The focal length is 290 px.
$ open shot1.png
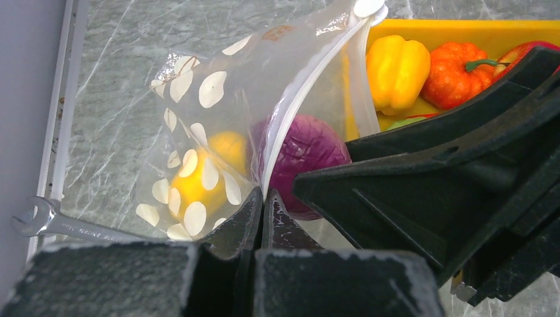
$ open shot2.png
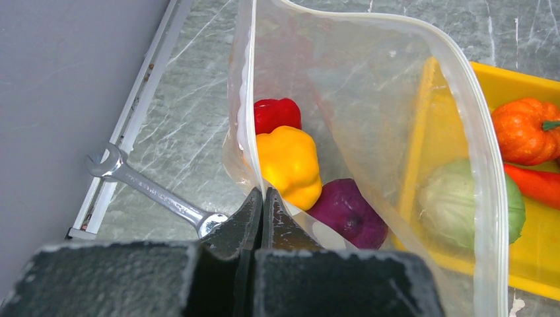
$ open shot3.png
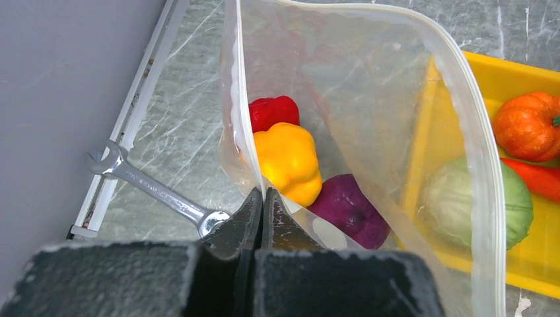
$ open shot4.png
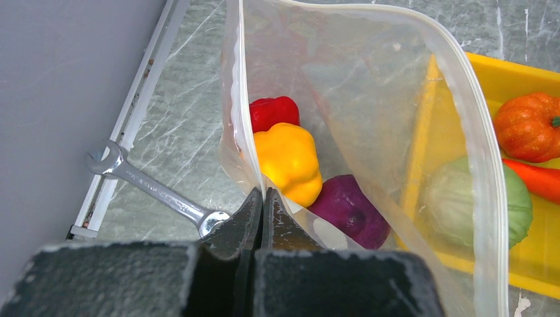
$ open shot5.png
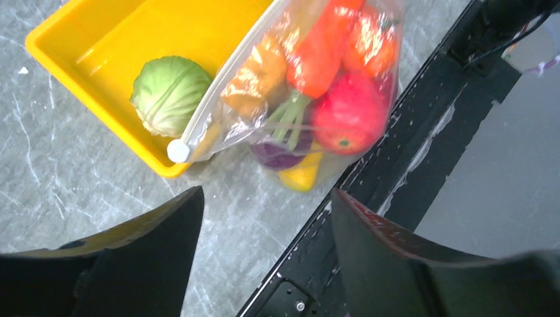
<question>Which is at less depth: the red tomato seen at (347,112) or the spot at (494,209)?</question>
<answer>red tomato seen at (347,112)</answer>
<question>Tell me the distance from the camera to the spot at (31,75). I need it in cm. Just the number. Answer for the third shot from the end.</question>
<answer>29.4</answer>
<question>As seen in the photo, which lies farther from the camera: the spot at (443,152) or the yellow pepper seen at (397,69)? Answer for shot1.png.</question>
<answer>yellow pepper seen at (397,69)</answer>
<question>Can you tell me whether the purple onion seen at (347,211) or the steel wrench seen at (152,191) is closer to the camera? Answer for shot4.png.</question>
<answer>purple onion</answer>
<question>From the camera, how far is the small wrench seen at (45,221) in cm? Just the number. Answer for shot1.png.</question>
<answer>33.8</answer>
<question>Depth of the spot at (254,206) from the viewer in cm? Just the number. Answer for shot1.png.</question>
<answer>11.2</answer>
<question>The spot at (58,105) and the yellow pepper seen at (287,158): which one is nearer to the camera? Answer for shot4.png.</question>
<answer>yellow pepper seen at (287,158)</answer>
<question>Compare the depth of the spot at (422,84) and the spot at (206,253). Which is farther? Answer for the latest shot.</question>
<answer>spot at (422,84)</answer>
